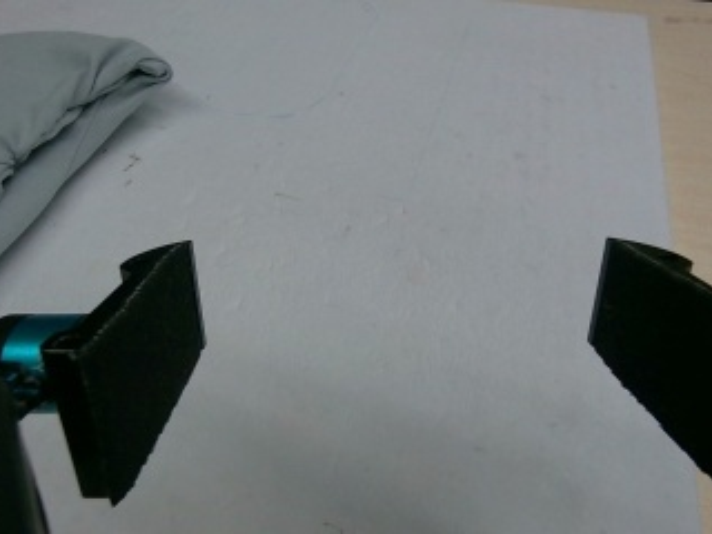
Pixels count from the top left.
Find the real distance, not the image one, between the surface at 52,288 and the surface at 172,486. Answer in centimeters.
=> Approximately 11.3 centimeters.
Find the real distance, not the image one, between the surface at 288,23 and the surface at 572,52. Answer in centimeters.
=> Approximately 21.2 centimeters.
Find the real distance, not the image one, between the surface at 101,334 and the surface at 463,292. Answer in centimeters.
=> Approximately 16.0 centimeters.
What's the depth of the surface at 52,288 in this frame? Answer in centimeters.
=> Approximately 21.4 centimeters.
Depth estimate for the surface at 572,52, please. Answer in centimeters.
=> Approximately 33.3 centimeters.
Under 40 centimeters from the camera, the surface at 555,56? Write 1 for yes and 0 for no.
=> 1
